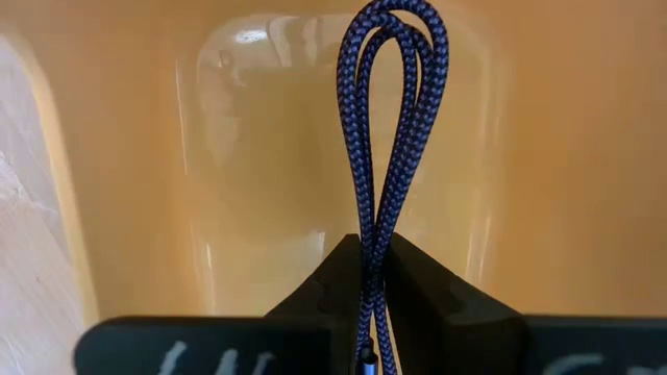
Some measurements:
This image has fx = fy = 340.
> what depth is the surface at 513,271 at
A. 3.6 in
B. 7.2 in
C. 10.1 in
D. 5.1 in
D.
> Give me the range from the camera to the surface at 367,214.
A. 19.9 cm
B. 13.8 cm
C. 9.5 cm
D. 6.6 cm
C.
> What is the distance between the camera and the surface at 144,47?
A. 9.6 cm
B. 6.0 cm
A.
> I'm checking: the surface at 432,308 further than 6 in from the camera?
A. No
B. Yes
A.
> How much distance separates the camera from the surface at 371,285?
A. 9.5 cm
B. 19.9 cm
A.
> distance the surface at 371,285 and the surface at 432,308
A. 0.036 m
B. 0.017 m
A.
